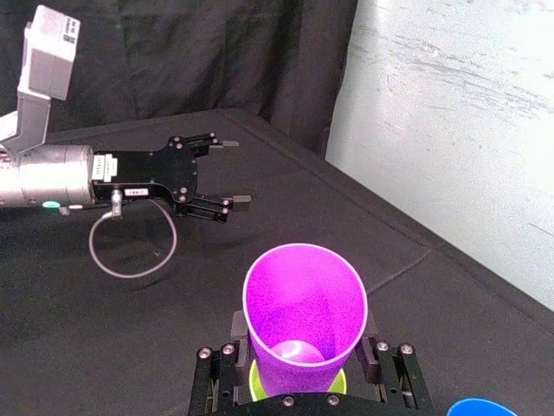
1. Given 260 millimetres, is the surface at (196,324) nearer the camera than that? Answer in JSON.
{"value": false}
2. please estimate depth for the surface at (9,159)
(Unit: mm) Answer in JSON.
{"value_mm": 279}
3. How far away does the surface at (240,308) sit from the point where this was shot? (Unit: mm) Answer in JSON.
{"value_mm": 363}
